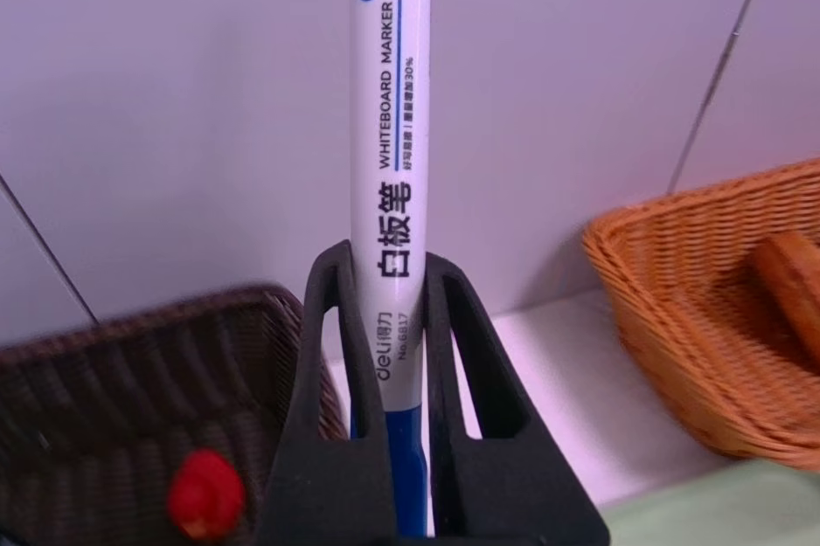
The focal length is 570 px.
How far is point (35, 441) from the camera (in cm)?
37.4
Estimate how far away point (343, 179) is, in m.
0.325
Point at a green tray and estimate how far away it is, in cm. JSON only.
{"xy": [760, 522], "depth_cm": 33.3}
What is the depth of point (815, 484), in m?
0.343
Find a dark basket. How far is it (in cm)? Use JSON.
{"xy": [49, 428], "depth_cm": 37.1}
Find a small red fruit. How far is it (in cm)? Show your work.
Location: (208, 489)
Opposite edges: (178, 470), (234, 526)
Apparent span = √((234 - 178)² + (526 - 470)²) = 79 px
True span ≈ 5.0 cm
Distance = focal length × true span / apparent span = 570 × 5.0 / 79 = 36.1 cm
